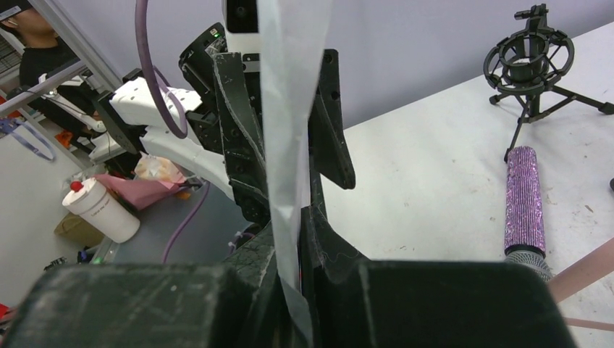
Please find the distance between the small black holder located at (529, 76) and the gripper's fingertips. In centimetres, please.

Approximately 40 cm.

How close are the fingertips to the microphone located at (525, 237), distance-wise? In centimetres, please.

34 cm in a straight line.

